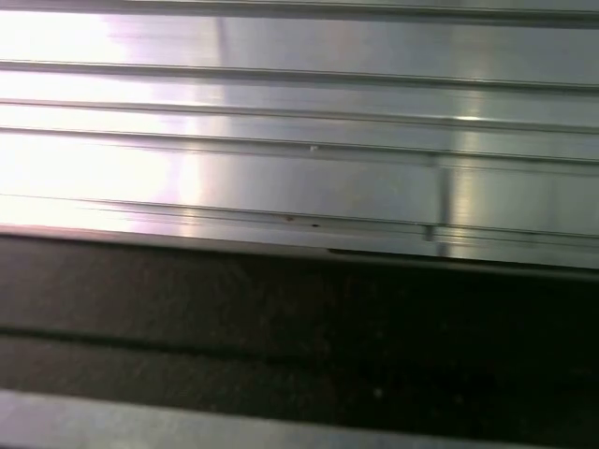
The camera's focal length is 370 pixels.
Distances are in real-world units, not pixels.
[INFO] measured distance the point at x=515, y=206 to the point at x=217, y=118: 7 inches
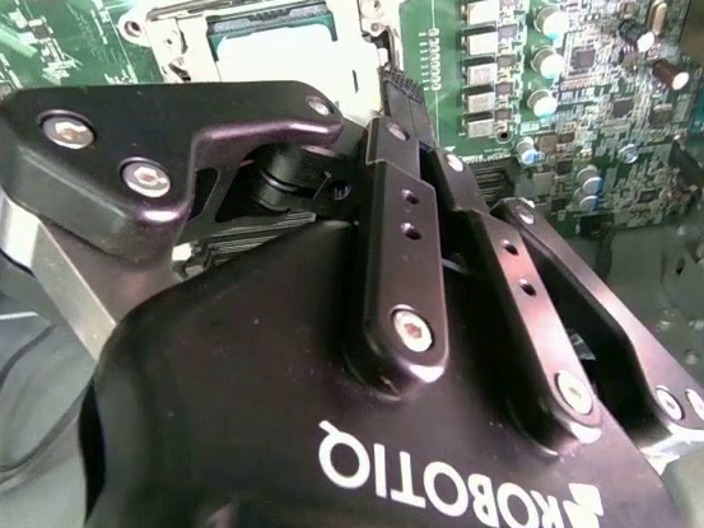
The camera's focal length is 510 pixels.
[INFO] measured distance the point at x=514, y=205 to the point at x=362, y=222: 2 inches
